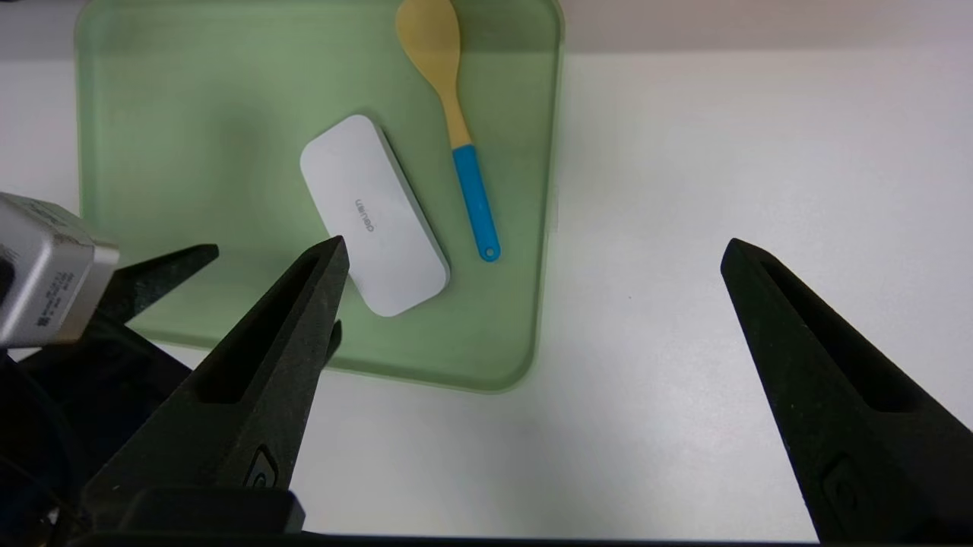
1. Report the longest visible dimension of the case seen at (x=372, y=217). Report lengths in cm. Reply in plain English.
13.1 cm.
2. How much is the width of the case seen at (x=372, y=217)? Report lengths in cm. Reply in plain English.
Probably around 6.0 cm.
3. Depth of the case seen at (x=372, y=217) from the viewer? Report lengths in cm. Reply in plain English.
Roughly 32.0 cm from the viewpoint.
4. depth from camera for the spoon seen at (x=460, y=129)
Report lengths in cm. Reply in plain English.
The camera is 32.4 cm from the spoon seen at (x=460, y=129).
